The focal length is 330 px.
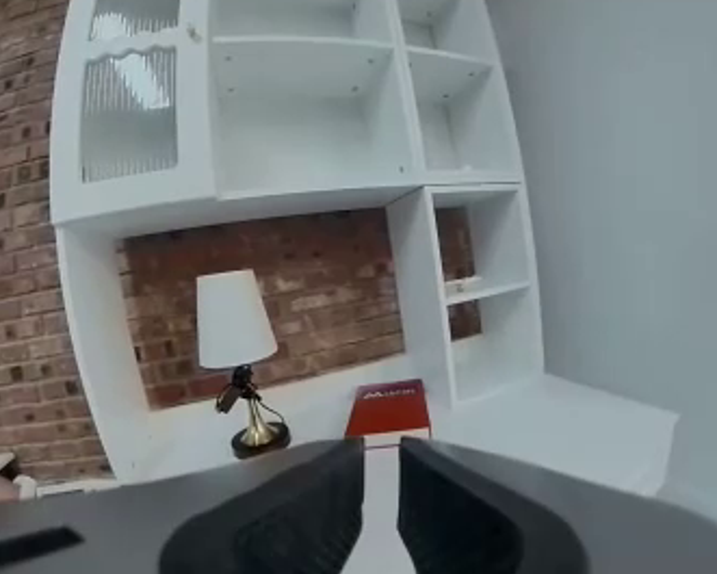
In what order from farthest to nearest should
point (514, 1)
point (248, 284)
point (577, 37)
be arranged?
1. point (514, 1)
2. point (577, 37)
3. point (248, 284)

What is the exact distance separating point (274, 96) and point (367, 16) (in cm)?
33.4

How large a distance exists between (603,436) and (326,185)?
28.07 inches

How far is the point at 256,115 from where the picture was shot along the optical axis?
2.560ft

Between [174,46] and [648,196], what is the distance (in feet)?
3.75

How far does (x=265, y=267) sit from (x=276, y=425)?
411mm

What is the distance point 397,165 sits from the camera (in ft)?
2.38

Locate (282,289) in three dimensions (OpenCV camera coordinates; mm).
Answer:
(-210, 7, 897)

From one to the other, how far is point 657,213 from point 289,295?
102.1 cm

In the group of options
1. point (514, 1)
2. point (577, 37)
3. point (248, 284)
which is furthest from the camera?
point (514, 1)

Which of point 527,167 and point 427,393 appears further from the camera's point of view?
point 527,167

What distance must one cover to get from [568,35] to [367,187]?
86.1cm

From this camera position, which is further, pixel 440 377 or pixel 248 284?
pixel 440 377

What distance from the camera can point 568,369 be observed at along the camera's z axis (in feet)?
3.29

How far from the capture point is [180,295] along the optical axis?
2.689ft

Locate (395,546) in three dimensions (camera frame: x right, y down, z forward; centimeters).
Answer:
(4.4, 34.8, 37.1)

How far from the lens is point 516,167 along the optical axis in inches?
29.48

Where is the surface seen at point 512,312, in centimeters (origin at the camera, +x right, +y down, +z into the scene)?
(42.4, 7.4, 84.5)

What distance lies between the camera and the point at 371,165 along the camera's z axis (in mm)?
857

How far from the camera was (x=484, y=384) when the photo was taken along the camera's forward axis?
31.05 inches

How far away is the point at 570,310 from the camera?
3.171 feet

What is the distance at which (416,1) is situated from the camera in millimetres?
788
